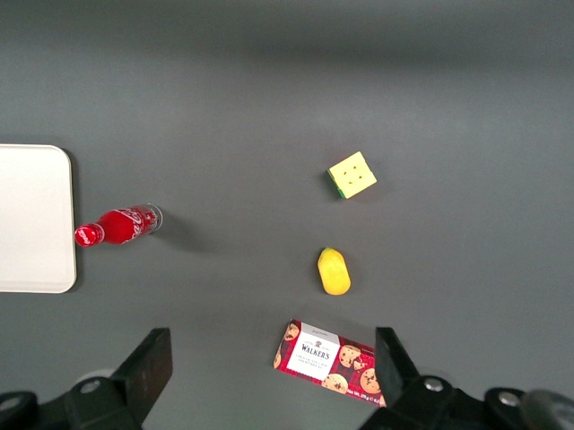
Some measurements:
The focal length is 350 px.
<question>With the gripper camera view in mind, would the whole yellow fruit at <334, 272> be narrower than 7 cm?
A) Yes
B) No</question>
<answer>A</answer>
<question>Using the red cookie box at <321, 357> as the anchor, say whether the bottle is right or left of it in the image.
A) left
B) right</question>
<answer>A</answer>
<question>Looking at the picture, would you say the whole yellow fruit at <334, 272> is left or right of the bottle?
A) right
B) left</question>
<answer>A</answer>
